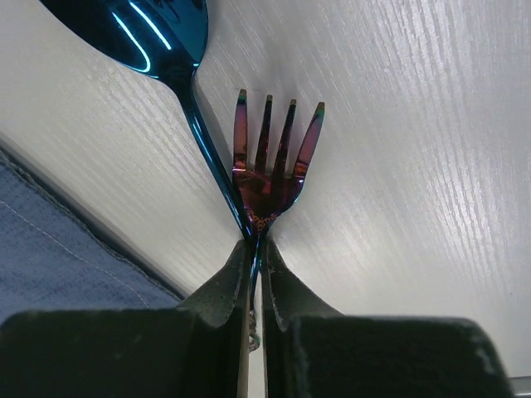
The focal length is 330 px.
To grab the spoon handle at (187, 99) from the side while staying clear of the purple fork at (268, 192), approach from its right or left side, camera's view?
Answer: left
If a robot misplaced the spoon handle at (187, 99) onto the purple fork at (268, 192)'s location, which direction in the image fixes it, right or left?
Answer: left
